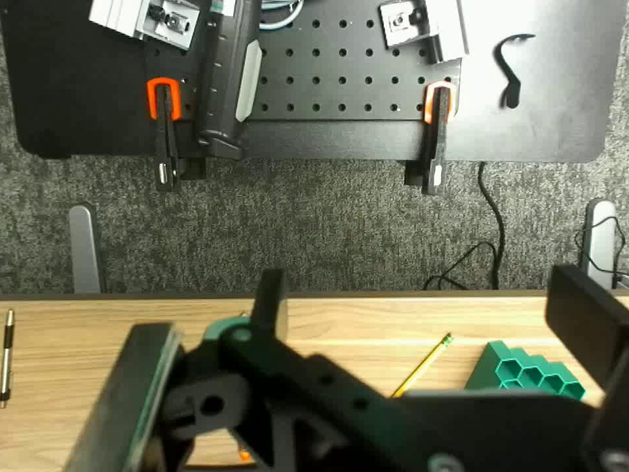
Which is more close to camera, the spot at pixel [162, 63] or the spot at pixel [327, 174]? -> spot at pixel [162, 63]
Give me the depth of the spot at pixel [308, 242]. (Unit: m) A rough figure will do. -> 1.3
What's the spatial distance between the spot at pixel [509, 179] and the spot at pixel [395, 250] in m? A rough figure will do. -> 0.4
